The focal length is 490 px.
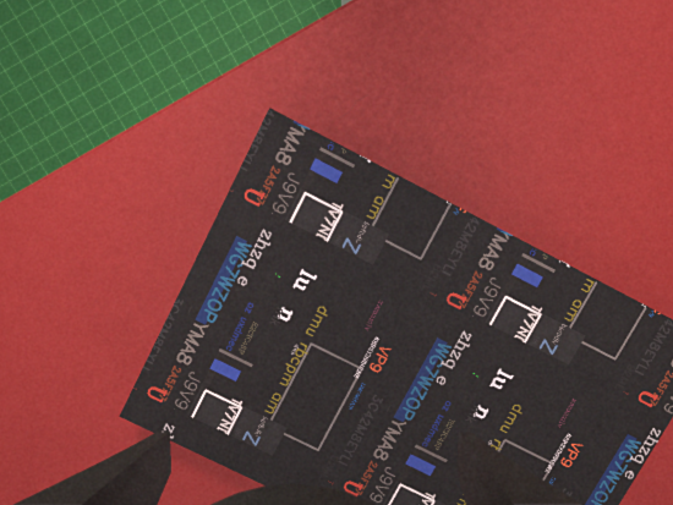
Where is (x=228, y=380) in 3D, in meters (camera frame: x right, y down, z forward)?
(-0.049, 0.058, 0.224)

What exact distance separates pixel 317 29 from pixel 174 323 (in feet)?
0.496

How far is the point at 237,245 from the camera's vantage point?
21.6 cm

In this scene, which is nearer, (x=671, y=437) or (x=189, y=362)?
(x=189, y=362)

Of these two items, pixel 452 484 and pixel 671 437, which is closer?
pixel 452 484

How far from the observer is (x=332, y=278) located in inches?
8.55

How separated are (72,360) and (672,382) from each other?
289 millimetres

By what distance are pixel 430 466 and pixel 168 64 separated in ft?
3.606

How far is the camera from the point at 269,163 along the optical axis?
0.694 feet

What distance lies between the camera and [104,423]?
0.257 m

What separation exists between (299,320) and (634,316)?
150 mm

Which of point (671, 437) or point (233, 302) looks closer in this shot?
point (233, 302)

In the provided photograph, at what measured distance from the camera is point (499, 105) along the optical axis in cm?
23.4

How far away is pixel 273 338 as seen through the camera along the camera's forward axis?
8.69 inches

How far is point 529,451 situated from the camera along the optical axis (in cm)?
22.5

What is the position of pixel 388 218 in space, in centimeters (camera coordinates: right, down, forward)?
(2.3, -1.5, 21.3)

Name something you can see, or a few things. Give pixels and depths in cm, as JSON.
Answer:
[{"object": "book", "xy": [401, 346], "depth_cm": 22.0}]

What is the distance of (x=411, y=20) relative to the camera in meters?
0.230
